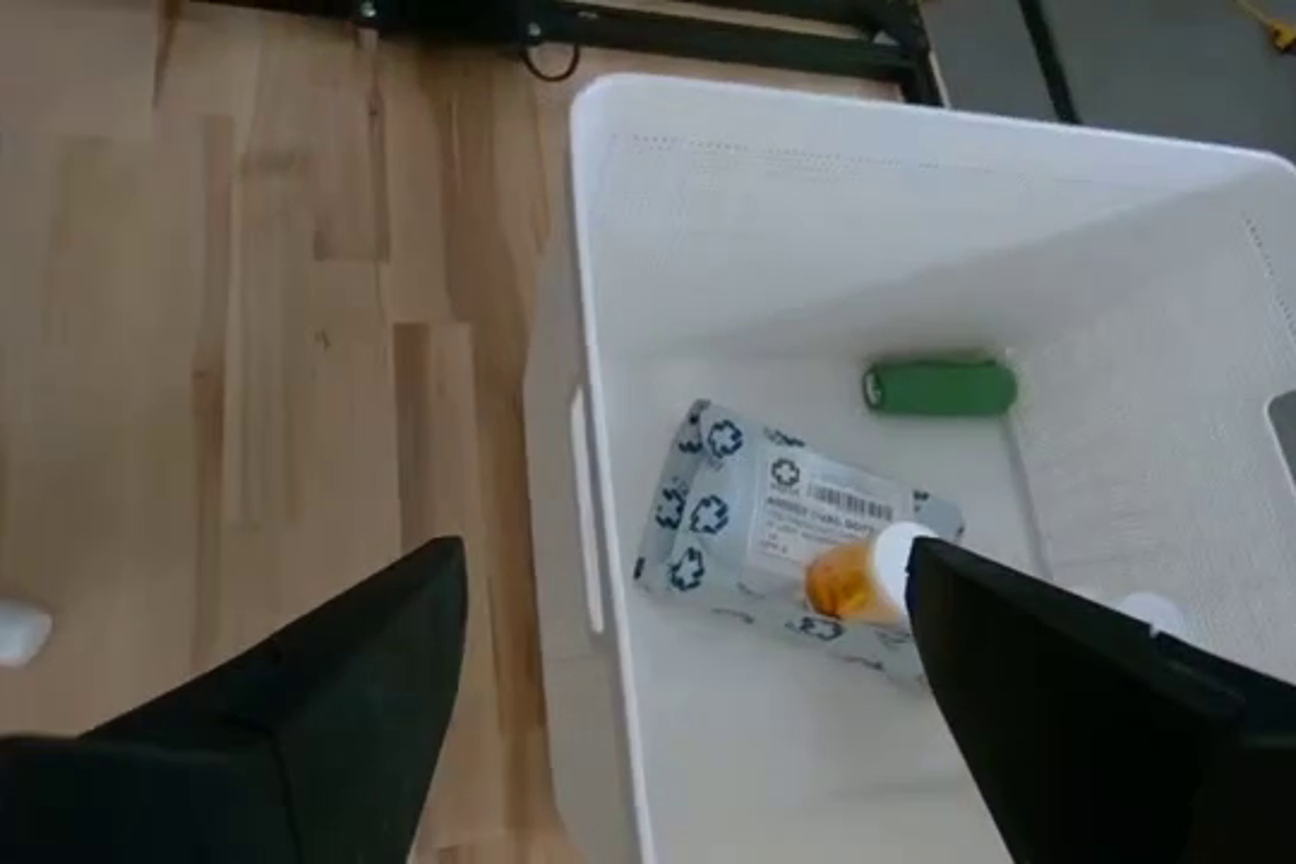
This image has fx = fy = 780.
If the goal is to get the orange-capped bottle at (865, 572) nearer the photo's vertical midline, should I tap its right or left side?

right

Suppose you stand behind the camera facing the same way. Which shoulder, left or right, is the orange-capped bottle at (865, 572) closer to?

right

